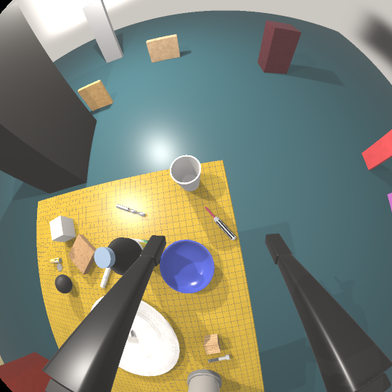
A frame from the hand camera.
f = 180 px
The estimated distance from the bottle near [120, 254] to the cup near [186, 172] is 9.9 inches.
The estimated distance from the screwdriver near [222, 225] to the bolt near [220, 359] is 13.4 inches.
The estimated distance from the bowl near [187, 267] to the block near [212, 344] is 7.5 inches.
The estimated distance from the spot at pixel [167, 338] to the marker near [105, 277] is 8.4 inches.
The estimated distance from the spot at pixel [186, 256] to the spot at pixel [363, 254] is 58.5 inches.
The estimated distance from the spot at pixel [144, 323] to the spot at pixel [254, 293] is 33.2 inches.
